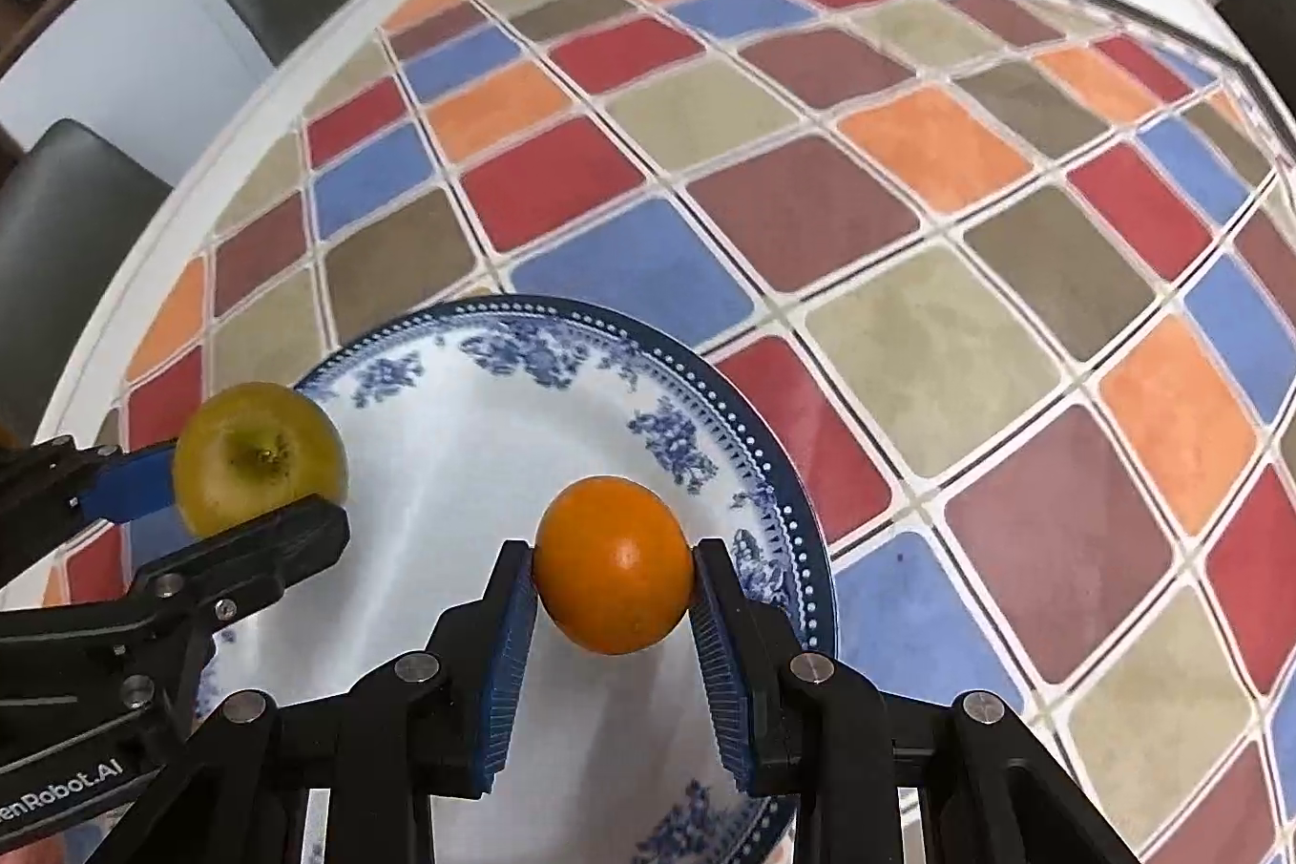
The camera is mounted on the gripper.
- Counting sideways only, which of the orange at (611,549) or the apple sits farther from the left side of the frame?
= the orange
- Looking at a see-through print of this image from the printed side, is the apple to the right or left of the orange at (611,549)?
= left
